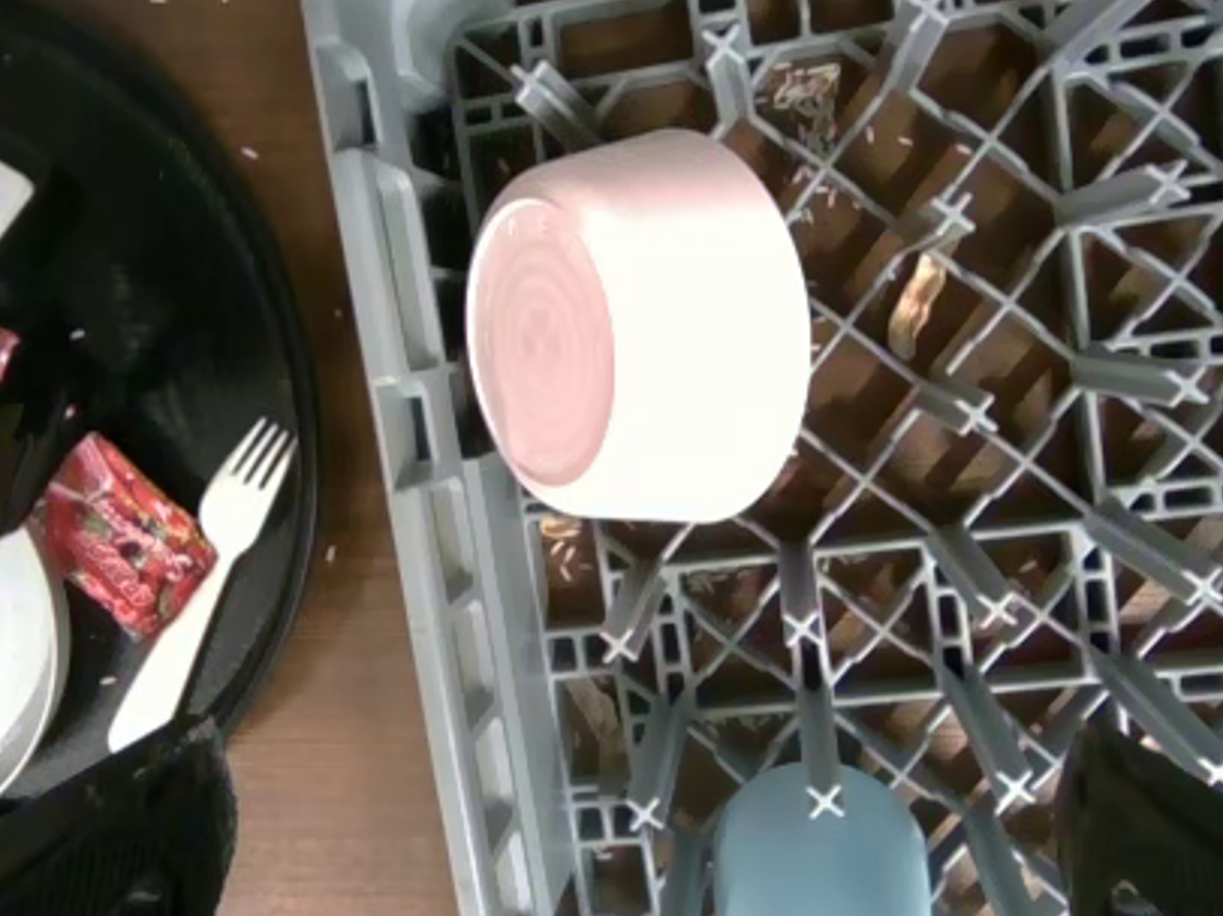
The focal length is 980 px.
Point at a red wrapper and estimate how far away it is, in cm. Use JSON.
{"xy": [134, 552], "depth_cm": 39.2}
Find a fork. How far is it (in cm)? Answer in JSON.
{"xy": [248, 480], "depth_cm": 38.4}
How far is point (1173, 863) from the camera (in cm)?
7.6
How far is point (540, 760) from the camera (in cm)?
34.7
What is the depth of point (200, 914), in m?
0.09
